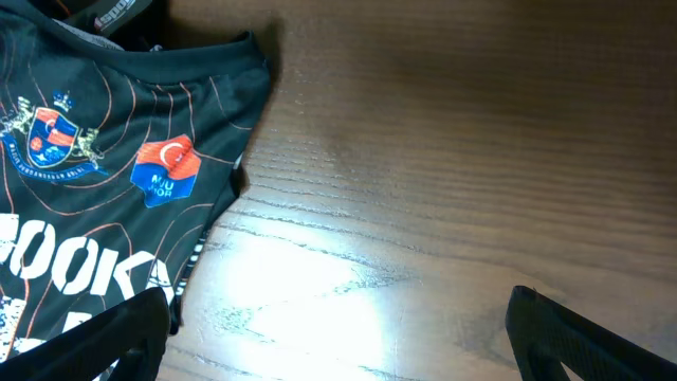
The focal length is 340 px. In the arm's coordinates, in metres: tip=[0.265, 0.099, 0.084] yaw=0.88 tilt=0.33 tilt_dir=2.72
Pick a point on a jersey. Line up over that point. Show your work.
Jersey: at (128, 123)
Spot straight below the gripper: (352, 233)
Gap right in the picture ≈ -0.109 m
Gap up in the picture ≈ 0.058 m
Picture right, in the arm's axes = (cos(yaw), sin(yaw)) = (cos(0.88), sin(0.88)) = (0.637, 0.771)
Picture up, in the arm's axes = (-sin(yaw), cos(yaw)) = (-0.771, 0.637)
Move = gap right × picture right + gap up × picture up = -0.109 × (0.637, 0.771) + 0.058 × (-0.771, 0.637) = (-0.114, -0.047) m
Target = tip + move = (0.265, 0.099) + (-0.114, -0.047) = (0.151, 0.052) m
Distance to move = √((-0.114)² + (-0.047)²) = 0.123 m
Lined up before moving (within 0.02 m)? 0.123 ≥ 0.02, so no
